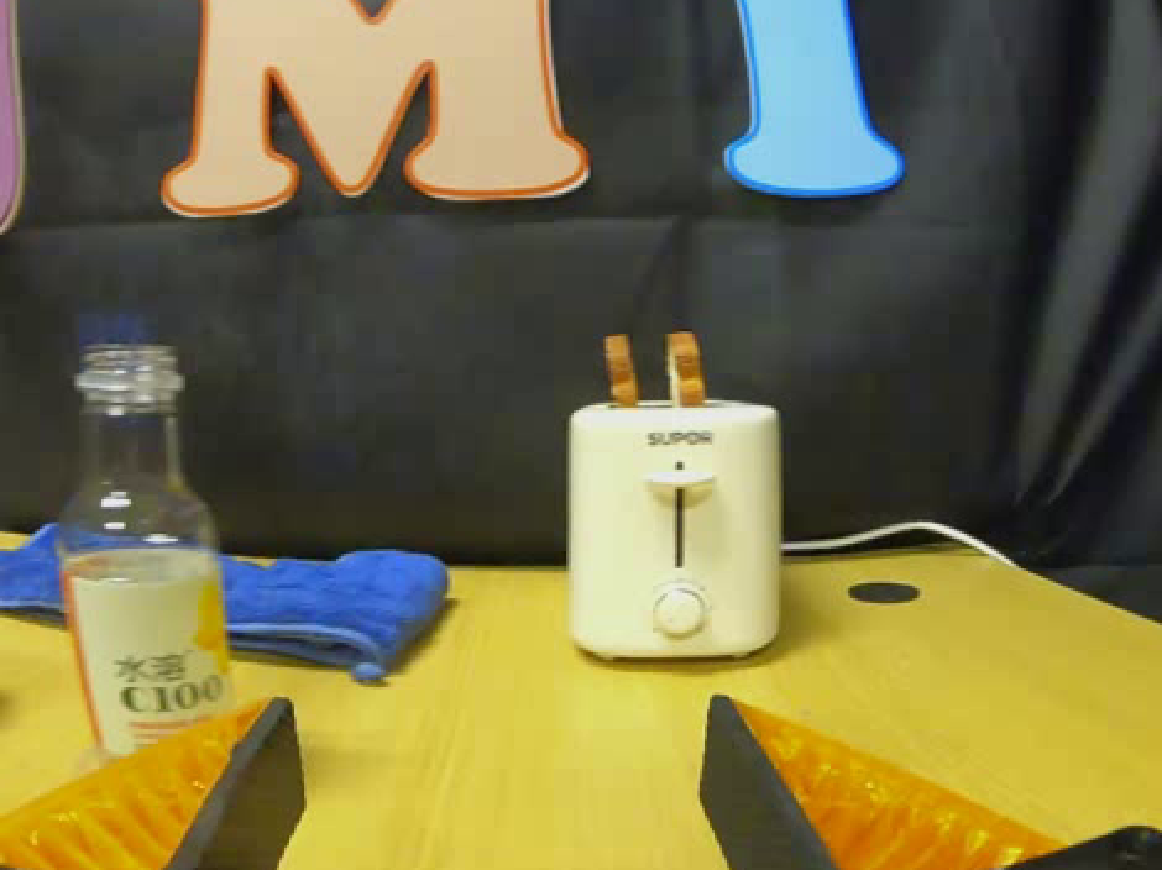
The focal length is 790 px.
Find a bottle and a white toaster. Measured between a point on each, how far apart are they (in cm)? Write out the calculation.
Bottle: at (134, 535), depth ≈ 25.2 cm
White toaster: at (673, 460), depth ≈ 42.7 cm
Offset in the image plane ≈ 22.2 cm
Depth offset = 42.7 − 25.2 = 17.5 cm
Straight-line distance = √(offset in the image plane² + depth offset²) = √(22.2² + 17.5²) = 28.3 cm
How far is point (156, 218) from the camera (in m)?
0.666
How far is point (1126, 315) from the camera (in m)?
0.619
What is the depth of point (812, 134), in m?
0.630
